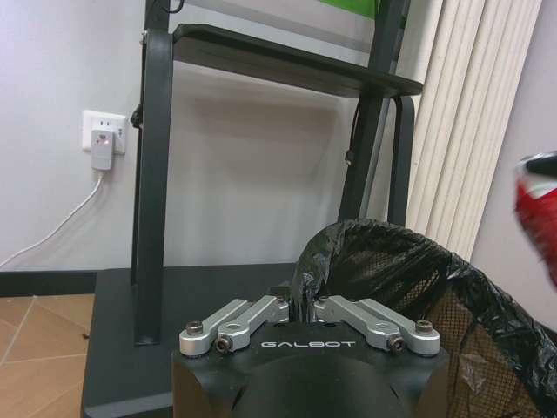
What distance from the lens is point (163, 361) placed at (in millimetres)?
533

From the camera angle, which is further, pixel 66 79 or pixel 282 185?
pixel 282 185

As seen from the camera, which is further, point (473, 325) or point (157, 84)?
point (157, 84)

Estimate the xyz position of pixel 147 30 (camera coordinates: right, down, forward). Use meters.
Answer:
(-0.212, -0.292, 0.543)

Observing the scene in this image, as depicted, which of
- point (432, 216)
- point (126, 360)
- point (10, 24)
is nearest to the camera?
point (126, 360)

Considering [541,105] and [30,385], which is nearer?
[30,385]

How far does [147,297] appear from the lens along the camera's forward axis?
55.5cm

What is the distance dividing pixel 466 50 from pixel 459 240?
0.541 meters

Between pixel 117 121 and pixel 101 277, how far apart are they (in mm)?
348

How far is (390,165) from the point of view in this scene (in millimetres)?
921

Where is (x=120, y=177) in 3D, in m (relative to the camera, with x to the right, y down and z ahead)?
(-0.372, -0.084, 0.795)

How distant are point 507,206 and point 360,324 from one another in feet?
3.586

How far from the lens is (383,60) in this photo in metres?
0.827

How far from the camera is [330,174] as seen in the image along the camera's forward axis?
100.1 cm

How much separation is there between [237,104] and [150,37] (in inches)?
12.88

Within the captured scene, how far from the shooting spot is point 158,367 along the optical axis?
519 millimetres

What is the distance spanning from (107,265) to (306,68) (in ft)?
2.149

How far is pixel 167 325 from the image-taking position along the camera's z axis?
0.623 meters

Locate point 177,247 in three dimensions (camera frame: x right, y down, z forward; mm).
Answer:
(-267, 90, 889)

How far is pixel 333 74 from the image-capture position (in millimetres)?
623

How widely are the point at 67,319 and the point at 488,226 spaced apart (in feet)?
3.898

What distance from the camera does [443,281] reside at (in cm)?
28.0

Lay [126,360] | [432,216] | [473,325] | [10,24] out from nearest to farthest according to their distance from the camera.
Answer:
[473,325] < [126,360] < [10,24] < [432,216]
